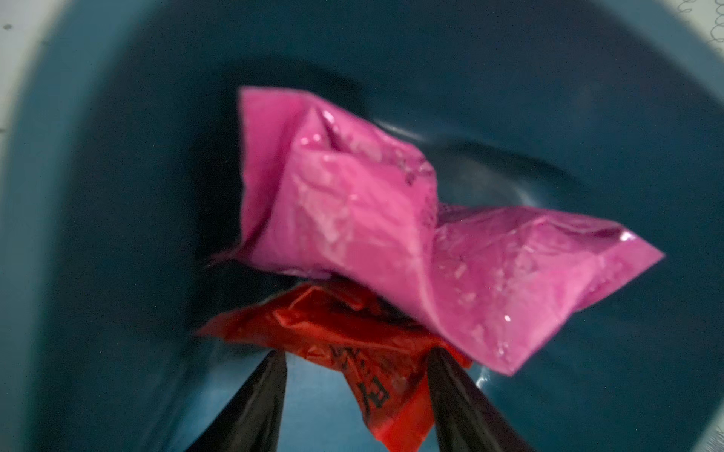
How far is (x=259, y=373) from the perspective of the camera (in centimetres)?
7.9

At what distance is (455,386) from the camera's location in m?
0.074

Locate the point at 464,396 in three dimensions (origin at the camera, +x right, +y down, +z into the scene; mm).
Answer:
(30, 46, 70)

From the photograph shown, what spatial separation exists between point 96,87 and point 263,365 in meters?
0.078

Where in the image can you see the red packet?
(353,329)

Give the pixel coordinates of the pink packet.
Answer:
(353,211)

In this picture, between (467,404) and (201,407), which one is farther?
(201,407)

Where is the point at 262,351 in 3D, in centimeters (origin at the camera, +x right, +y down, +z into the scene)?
(-4.4, 5.8, 11.9)

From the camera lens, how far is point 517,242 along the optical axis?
7.9 cm

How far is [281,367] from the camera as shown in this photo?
89 mm

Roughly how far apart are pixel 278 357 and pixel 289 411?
0.200ft

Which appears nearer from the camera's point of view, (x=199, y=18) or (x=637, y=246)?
(x=199, y=18)

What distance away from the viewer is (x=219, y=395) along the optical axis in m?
0.113

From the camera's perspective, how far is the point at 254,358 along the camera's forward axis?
11.8 cm

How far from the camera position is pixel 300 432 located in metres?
0.131

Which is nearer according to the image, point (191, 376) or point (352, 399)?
point (191, 376)

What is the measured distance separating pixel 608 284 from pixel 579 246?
1.6 cm

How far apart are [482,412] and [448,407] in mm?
15

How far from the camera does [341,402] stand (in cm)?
14.0
